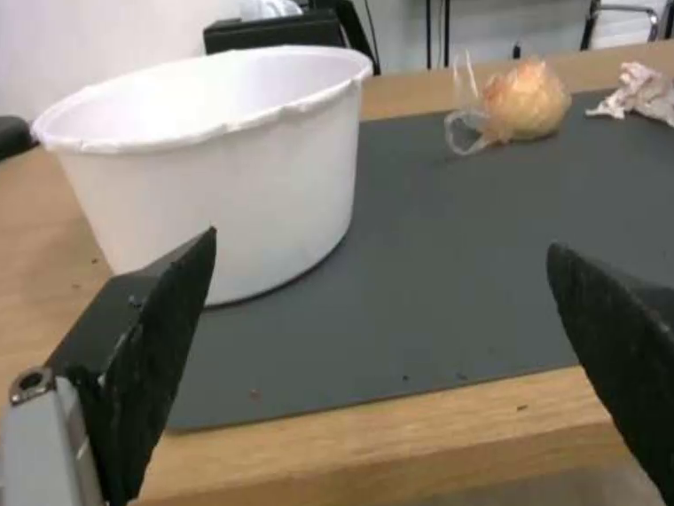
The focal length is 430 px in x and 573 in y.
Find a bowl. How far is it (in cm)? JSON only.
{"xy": [214, 167], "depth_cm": 22.6}
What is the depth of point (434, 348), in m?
0.231
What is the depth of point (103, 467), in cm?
7.6
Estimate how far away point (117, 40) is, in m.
0.731
